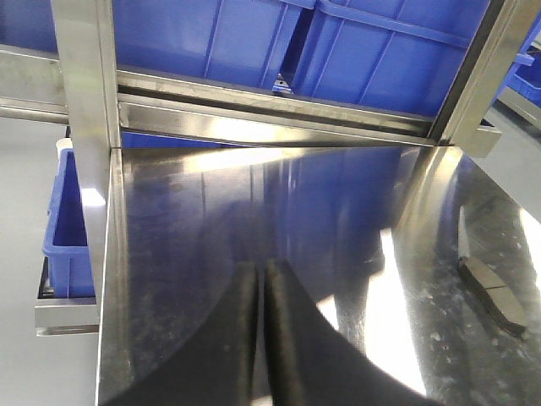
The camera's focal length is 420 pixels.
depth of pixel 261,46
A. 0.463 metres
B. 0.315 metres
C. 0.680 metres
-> C.
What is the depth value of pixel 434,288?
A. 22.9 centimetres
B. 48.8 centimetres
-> B.
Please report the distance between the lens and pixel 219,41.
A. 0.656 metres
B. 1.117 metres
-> A.
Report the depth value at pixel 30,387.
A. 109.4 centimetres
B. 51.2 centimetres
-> A.
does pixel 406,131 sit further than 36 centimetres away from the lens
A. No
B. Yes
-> B.
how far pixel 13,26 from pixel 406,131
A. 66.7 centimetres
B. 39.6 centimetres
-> A.
